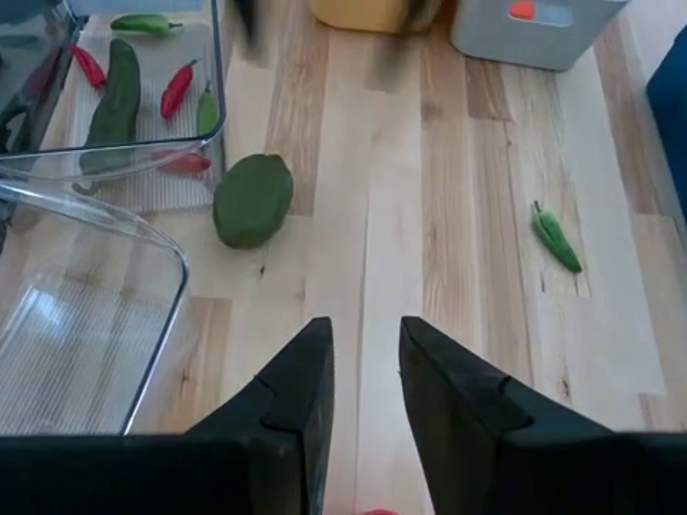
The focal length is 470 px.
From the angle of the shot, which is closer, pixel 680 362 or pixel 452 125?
pixel 680 362

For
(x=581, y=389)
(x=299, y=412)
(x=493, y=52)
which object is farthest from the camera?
(x=493, y=52)

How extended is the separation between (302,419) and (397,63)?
0.439 metres

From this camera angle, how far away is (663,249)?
0.385 metres

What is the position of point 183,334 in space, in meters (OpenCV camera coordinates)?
(-0.113, 0.054, 0.324)

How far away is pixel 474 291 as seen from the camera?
14.03 inches

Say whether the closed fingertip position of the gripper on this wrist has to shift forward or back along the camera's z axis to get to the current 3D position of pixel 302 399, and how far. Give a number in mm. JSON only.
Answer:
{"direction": "back", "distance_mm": 42}

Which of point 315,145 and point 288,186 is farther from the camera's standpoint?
point 315,145

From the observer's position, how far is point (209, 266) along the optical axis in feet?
1.137

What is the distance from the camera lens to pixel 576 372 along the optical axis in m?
0.337

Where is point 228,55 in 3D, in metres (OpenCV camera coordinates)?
(-0.110, -0.192, 0.436)

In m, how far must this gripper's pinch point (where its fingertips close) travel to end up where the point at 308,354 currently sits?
0.029

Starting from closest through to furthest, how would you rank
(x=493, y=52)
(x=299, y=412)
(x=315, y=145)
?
(x=299, y=412) → (x=315, y=145) → (x=493, y=52)

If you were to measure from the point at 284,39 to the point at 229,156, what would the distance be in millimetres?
145

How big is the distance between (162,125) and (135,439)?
406 millimetres

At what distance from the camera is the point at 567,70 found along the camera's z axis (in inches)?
18.04

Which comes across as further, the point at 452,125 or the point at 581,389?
the point at 452,125

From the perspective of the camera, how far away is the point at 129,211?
35.6cm

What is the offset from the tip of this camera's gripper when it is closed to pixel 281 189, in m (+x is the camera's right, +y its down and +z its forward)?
(-0.051, -0.069, 0.224)

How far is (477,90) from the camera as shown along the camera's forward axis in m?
0.439

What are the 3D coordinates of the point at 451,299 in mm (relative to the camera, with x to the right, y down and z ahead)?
(80, 32, 352)

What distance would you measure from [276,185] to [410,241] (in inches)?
4.47

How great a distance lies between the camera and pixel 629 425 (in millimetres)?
325

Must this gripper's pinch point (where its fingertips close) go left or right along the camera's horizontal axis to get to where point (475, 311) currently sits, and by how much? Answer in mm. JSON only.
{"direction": "right", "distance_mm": 92}

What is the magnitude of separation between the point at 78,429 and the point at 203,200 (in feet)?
0.606

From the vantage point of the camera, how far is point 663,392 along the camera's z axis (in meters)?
0.337
